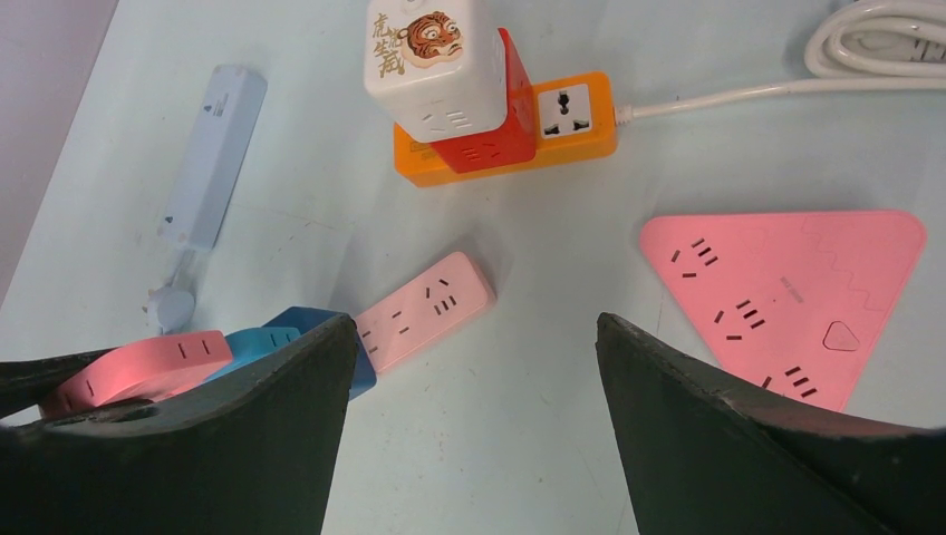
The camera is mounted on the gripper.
Should a stitched panorama frame go on the left or right edge to reveal more space on the side of the gripper opposite the pink triangular socket block at column 787, row 281?
left

Which direction, left or right as seen in the image, should the adaptor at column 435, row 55 be nudged to get it closer to the pink triangular socket block at column 787, row 281?
right

Sweeping upward from the bottom border of the picture, would the pink triangular socket block at column 787, row 281 be reached after the adaptor?
no

